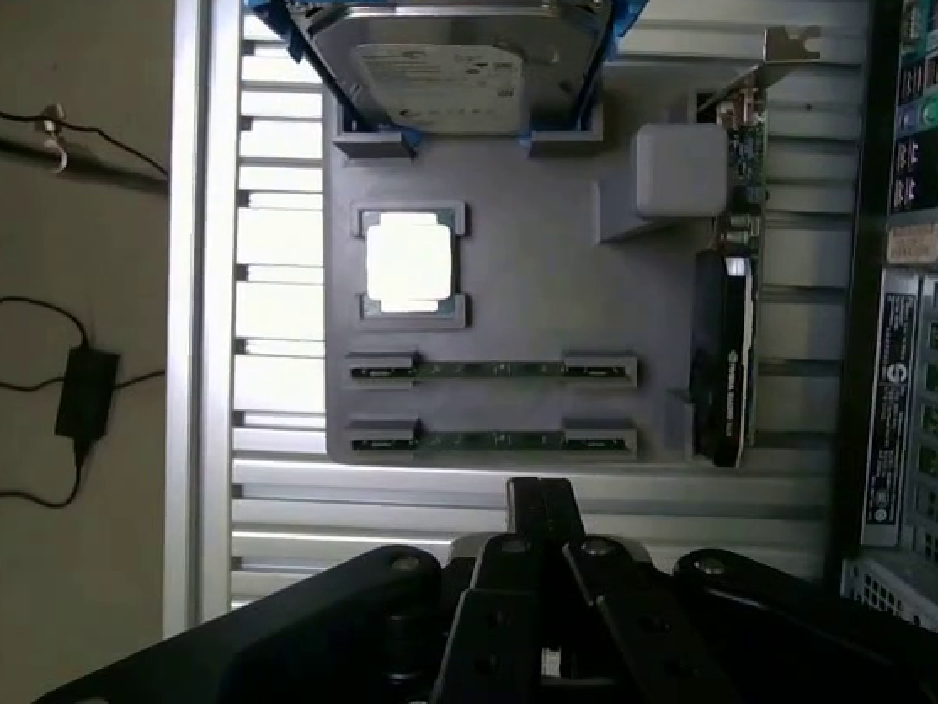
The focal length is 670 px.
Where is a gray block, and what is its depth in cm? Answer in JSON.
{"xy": [677, 172], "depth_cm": 20.6}
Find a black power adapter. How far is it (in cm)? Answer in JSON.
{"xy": [86, 393], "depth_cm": 119.3}
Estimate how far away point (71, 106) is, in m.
1.20
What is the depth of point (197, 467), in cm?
36.2
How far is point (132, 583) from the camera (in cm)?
121.9
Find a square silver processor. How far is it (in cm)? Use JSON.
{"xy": [408, 261], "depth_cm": 33.2}
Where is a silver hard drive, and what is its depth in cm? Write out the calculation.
Location: (457, 58)
Edge pixels: (281, 36), (620, 38)
Span in the image = √((620 - 281)² + (38 - 36)²) = 339 px
True span ≈ 11.1 cm
Depth = focal length · true span / span in the image = 670 · 11.1 / 339 = 21.9 cm
